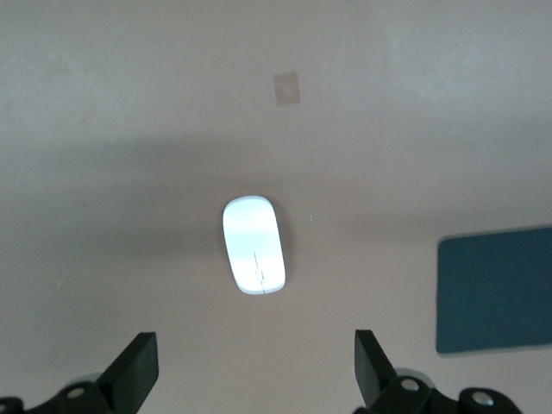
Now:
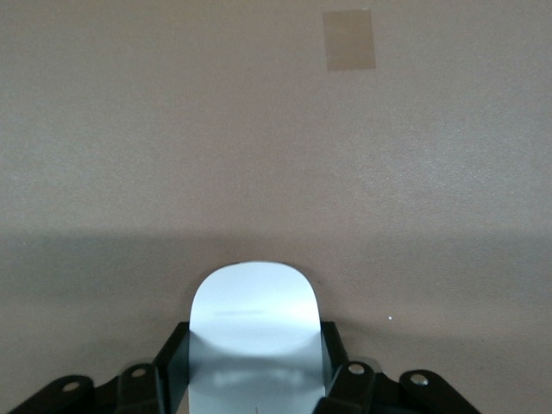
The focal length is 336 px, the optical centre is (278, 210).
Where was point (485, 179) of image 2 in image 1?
[352, 151]
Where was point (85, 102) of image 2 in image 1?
[163, 127]
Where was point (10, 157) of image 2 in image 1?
[134, 156]
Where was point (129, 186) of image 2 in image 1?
[190, 165]
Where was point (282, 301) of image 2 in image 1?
[261, 210]
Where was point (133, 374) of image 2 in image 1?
on the gripper
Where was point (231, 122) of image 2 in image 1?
[232, 132]
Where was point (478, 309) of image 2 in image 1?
[348, 208]
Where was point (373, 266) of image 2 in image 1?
[301, 193]
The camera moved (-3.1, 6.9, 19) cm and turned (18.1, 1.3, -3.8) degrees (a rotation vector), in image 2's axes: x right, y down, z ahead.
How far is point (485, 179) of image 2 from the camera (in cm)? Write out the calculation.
In image 1: (352, 151)
Lens distortion: small
Corrected for the turn = (352, 151) rotated by (-18.1, -1.3, 3.8) degrees = (344, 263)
Parallax in x = 344 - 485 = -141 px
Pixels from centre = 344 - 278 = 66 px
Depth = (focal length * move right - pixels from centre * move ahead) / parallax = (336 * (-3.1) - 66 * 19) / (-141) = (-1041.6 - 1254) / (-141) = -2295.6 / (-141) = 16.3 cm
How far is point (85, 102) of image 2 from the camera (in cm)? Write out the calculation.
In image 1: (163, 127)
Lens distortion: small
Corrected for the turn = (163, 127) rotated by (-18.1, -1.3, 3.8) degrees = (160, 227)
Parallax in y = 227 - 102 = 125 px
Pixels from centre = 227 - 210 = 17 px
Depth = (focal length * move down - pixels from centre * move ahead) / parallax = (336 * 6.9 - 17 * 19) / 125 = (2318.4 - 323) / 125 = 1995.4 / 125 = 16.0 cm
